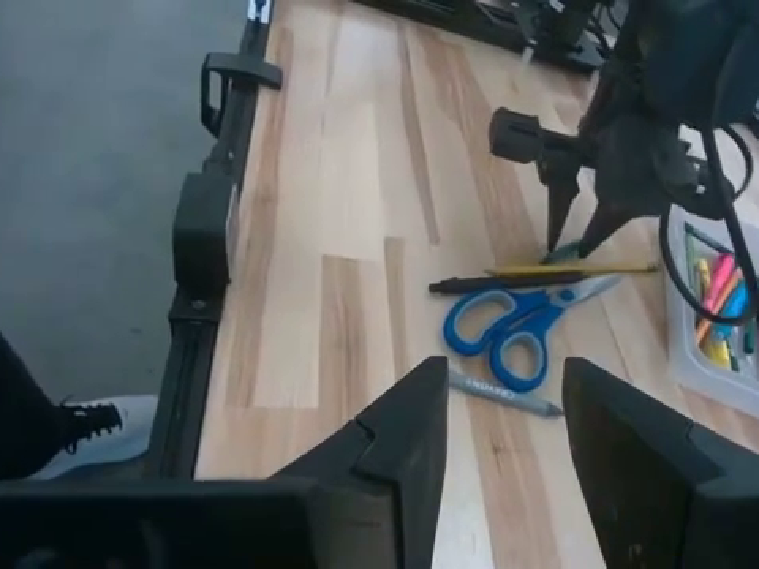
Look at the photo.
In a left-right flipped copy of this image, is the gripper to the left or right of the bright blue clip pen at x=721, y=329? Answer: Right
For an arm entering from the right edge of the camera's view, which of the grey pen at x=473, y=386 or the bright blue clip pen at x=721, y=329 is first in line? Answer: The bright blue clip pen
